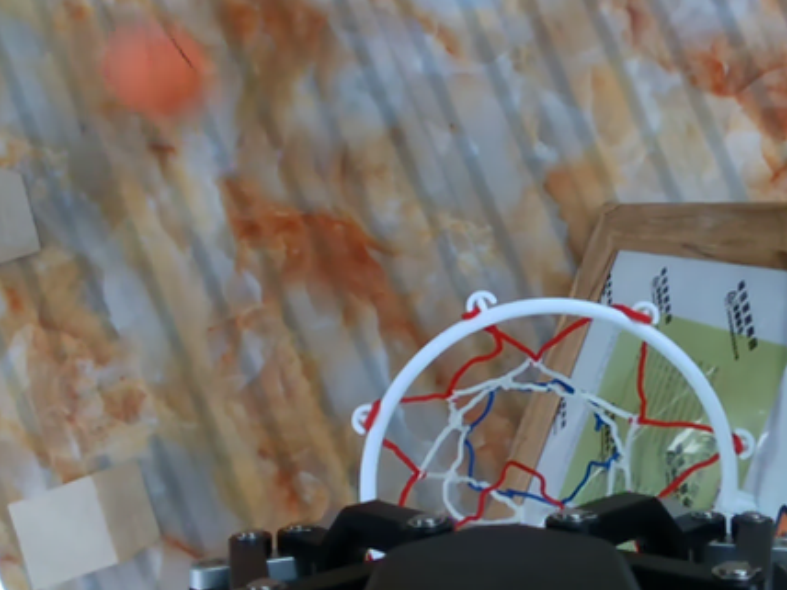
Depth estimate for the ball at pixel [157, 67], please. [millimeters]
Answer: ~593 mm
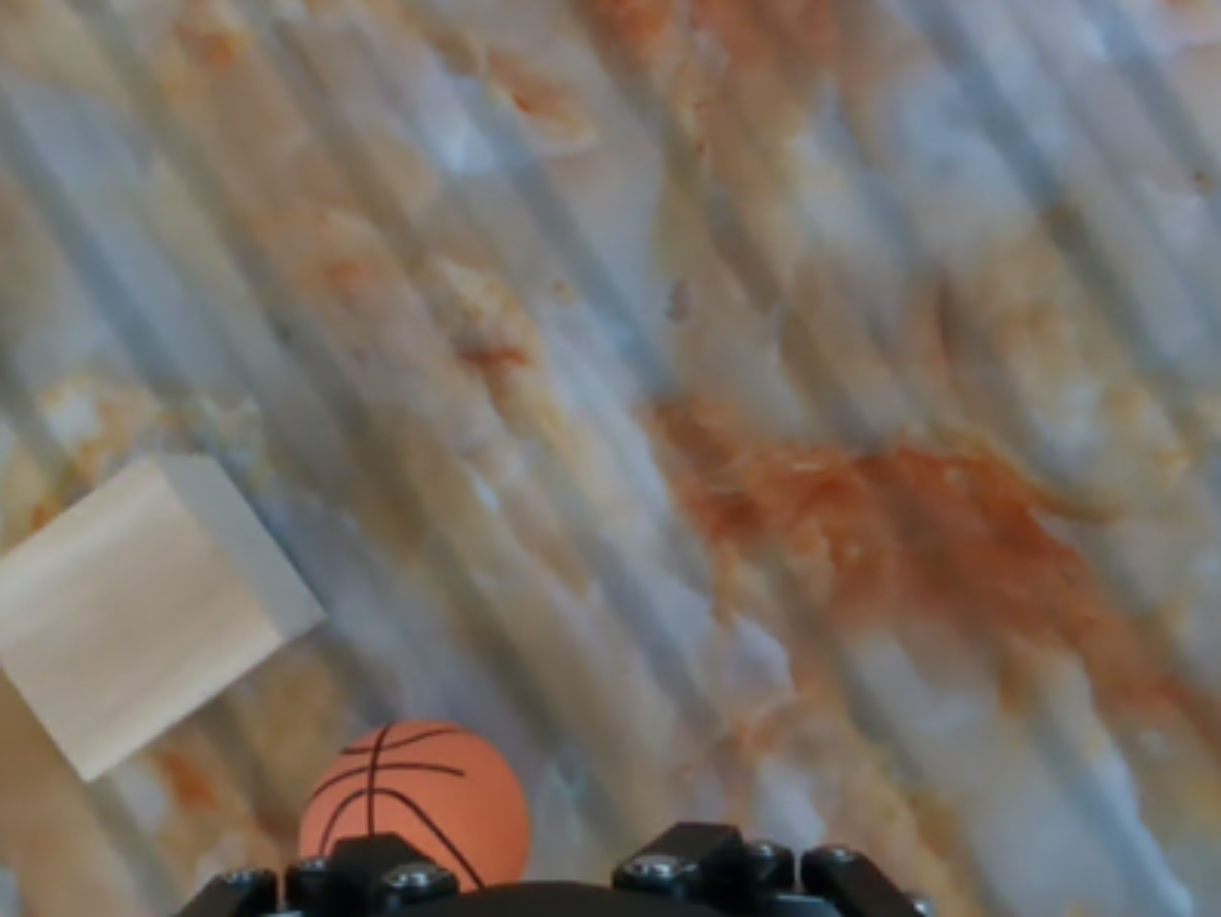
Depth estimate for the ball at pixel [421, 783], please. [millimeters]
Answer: ~351 mm
